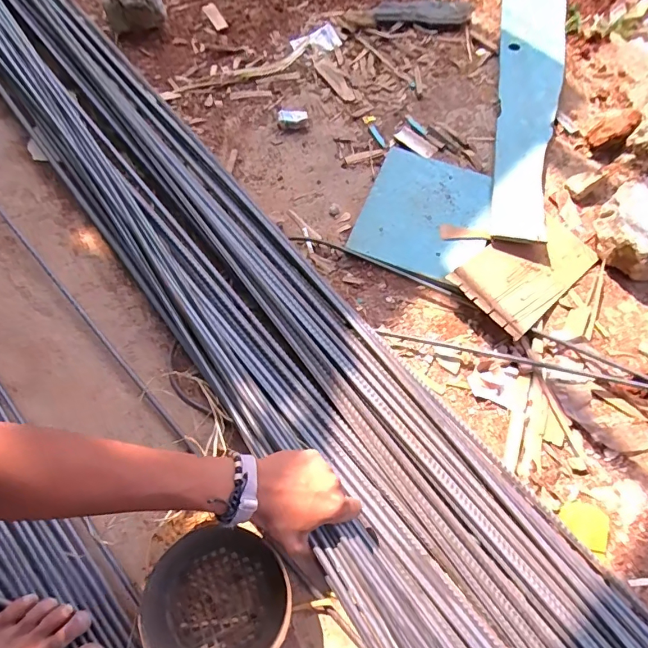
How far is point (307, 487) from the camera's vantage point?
1.398ft

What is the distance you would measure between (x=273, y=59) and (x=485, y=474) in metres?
0.813

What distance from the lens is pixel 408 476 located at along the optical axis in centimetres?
51.1

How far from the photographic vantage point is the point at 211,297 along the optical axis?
615mm

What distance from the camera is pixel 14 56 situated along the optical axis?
71.1 centimetres

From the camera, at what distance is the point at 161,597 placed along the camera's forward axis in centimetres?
45.1

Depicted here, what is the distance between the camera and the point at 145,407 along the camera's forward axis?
1.813 ft

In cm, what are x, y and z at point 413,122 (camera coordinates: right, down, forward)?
(15.8, -35.2, 81.5)

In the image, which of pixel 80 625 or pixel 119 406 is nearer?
pixel 80 625

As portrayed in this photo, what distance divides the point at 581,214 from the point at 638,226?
104 millimetres

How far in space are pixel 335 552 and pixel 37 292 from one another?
526 millimetres

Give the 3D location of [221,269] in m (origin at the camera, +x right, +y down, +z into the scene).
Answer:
(-0.152, -0.078, 0.664)

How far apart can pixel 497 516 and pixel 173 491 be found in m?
0.361

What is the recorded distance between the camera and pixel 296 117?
80.6 cm

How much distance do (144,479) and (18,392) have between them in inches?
12.29

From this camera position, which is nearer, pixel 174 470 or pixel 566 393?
pixel 174 470

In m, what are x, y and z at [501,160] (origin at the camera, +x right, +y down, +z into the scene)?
(0.291, -0.265, 0.753)

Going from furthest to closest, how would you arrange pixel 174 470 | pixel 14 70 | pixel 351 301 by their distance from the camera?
pixel 14 70 > pixel 351 301 > pixel 174 470

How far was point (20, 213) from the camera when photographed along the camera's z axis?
0.686 meters

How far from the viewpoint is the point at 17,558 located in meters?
0.450

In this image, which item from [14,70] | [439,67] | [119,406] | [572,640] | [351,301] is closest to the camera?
[572,640]

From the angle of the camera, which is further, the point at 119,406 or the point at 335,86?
the point at 335,86

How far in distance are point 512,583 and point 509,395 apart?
23.0cm
